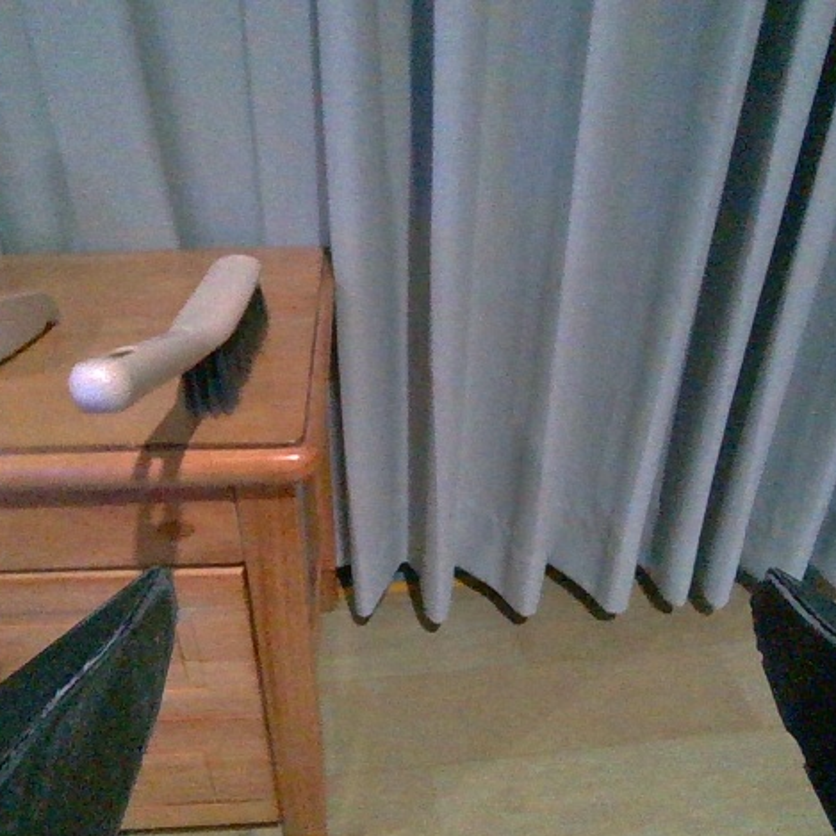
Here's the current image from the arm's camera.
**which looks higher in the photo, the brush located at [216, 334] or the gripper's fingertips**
the brush located at [216, 334]

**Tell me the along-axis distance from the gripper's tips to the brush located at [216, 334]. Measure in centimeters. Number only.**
31.4

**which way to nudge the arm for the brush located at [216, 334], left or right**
left

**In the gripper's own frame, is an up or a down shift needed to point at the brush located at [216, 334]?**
down

